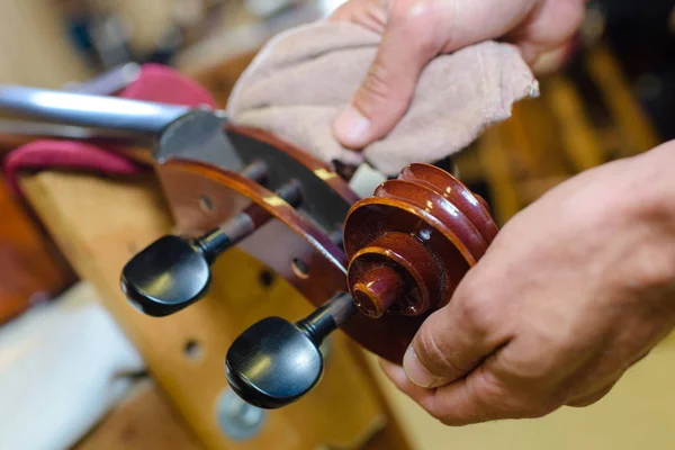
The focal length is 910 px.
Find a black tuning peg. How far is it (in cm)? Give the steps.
Position in the image: (188, 260)
Opposite edges: (129, 300), (298, 188)
Size in pixels = √((298 - 129)² + (300 - 188)²) = 203 px
Real size ≈ 7.2 cm
Depth = focal length × real size / size in pixels = 910 × 7.2 / 203 = 32.3 cm
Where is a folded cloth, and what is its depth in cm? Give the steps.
Position in the image: (338, 71)
Opposite edges: (234, 89), (538, 93)
Size in pixels = √((538 - 234)² + (93 - 89)²) = 304 px
Real size ≈ 11.8 cm
Depth = focal length × real size / size in pixels = 910 × 11.8 / 304 = 35.3 cm
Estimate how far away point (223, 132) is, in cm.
38.0
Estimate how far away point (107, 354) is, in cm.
41.9
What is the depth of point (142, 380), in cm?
43.4
